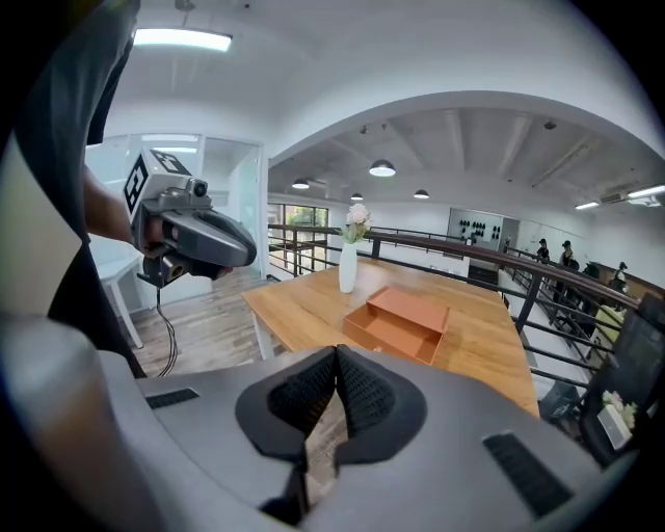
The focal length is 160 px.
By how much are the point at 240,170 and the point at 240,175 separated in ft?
0.278

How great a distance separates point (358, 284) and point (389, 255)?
5.827 metres

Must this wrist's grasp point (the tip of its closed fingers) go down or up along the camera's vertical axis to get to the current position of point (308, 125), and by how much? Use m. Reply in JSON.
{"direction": "up", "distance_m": 2.005}

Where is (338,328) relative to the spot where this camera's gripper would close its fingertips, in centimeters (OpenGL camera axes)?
(1.7, -13.4, -36.0)

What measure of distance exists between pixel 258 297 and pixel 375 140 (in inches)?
204.36

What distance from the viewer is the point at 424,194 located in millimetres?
4852

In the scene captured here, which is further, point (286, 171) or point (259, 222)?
point (286, 171)

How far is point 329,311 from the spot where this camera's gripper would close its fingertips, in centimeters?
46.1

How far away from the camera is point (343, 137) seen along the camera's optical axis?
3.716 m

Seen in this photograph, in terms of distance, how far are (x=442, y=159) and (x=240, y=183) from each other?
6.075 metres

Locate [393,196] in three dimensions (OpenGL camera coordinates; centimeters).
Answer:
(241.0, 297.1, -595.1)

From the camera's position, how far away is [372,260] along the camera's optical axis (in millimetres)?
1297

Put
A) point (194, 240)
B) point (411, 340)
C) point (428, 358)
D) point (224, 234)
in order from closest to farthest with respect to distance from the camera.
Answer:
point (194, 240) < point (224, 234) < point (428, 358) < point (411, 340)

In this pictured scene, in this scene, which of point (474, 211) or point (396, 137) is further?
point (474, 211)

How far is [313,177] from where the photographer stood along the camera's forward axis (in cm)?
551.6

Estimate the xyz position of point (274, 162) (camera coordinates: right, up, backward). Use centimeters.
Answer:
(-114.5, 201.6, -254.5)

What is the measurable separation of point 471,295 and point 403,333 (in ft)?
1.955

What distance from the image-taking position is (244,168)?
2.486 metres

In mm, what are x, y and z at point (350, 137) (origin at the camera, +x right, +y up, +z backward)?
(443, 3727, -3693)

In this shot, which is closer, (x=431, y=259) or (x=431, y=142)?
(x=431, y=142)

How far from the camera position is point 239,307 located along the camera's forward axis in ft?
6.330

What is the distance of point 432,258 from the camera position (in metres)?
5.368

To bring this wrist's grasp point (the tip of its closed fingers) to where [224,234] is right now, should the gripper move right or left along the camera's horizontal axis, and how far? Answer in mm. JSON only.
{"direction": "left", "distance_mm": 103}

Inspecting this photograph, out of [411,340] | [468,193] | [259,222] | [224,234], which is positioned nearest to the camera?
[224,234]

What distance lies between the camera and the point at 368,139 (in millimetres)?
3741

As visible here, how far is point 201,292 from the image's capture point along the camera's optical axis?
210.5cm

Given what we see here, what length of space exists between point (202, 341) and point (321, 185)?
5.881m
